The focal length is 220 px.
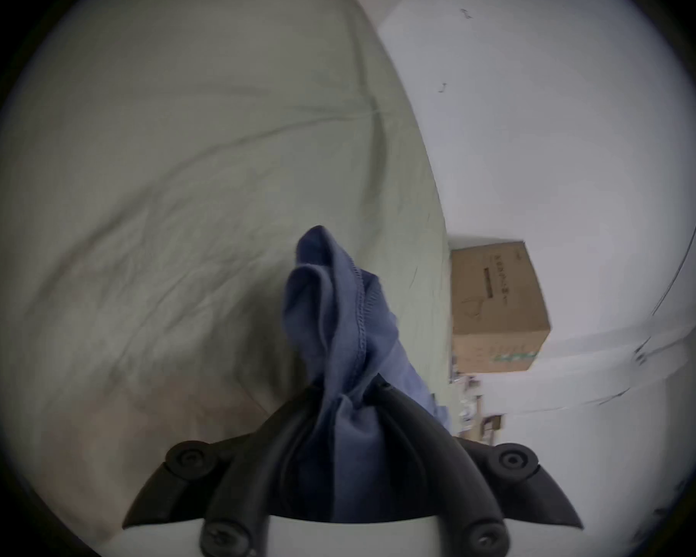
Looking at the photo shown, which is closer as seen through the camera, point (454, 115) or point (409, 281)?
point (409, 281)

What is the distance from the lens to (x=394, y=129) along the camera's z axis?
0.420m

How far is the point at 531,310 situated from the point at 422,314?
2.494 ft

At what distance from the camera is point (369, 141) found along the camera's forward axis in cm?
28.0

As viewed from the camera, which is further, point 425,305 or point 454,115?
point 454,115

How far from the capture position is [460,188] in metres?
0.958

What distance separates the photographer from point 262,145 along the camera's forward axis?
0.388 ft

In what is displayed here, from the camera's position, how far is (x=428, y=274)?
52.4 centimetres

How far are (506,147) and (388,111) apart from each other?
74.5 centimetres

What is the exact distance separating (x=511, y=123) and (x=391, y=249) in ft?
3.198

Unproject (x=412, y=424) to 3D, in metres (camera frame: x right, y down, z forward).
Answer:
(0.022, 0.050, 0.061)

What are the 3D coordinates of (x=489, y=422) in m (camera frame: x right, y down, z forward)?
(1.802, 1.859, 2.011)

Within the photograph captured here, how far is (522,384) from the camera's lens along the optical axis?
211.7cm

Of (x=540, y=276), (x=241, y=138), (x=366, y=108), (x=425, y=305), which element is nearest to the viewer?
(x=241, y=138)

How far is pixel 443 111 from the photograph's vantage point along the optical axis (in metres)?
0.707

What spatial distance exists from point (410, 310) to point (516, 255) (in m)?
1.083

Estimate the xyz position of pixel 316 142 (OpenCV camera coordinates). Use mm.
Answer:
(-29, -121, 169)

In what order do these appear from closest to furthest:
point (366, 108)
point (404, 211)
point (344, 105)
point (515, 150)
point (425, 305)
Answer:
1. point (344, 105)
2. point (366, 108)
3. point (404, 211)
4. point (425, 305)
5. point (515, 150)

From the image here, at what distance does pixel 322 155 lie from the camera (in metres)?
0.177

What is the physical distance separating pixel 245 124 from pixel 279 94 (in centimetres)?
5.1

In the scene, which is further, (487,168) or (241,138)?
(487,168)

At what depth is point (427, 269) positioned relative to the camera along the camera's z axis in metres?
0.521

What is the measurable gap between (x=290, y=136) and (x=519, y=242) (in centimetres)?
141.3
